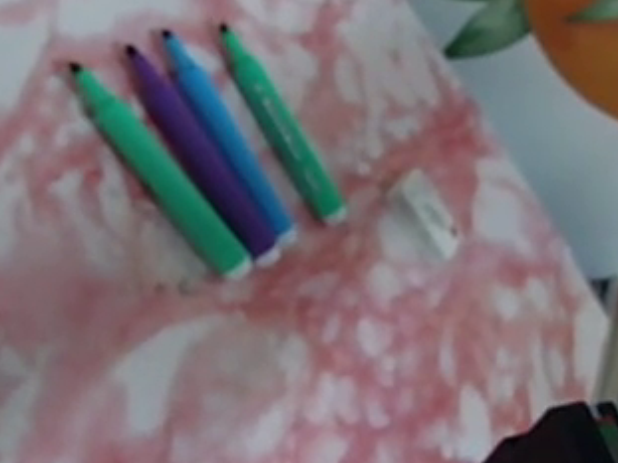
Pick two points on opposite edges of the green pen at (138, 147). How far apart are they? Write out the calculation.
Actual size ≈ 12.2 cm
Opposite edges: (70, 64), (241, 274)
Apparent size = √((241 - 70)² + (274 - 64)²) = 271 px
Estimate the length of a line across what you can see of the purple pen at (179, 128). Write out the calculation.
Actual size ≈ 11.9 cm
Opposite edges: (126, 53), (271, 256)
Apparent size = √((271 - 126)² + (256 - 53)²) = 249 px
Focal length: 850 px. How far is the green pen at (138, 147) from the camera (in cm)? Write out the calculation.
Depth = focal length × actual size / apparent size = 850 × 12.2 / 271 = 38.3 cm
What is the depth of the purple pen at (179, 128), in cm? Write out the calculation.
Depth = focal length × actual size / apparent size = 850 × 11.9 / 249 = 40.6 cm
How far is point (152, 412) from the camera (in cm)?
33.1
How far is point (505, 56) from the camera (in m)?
0.691
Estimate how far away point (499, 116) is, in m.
0.719
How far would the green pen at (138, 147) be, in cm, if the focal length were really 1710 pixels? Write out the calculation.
Depth = focal length × actual size / apparent size = 1710 × 12.2 / 271 = 77.0 cm
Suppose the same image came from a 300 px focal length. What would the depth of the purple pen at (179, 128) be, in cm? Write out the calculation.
Depth = focal length × actual size / apparent size = 300 × 11.9 / 249 = 14.3 cm
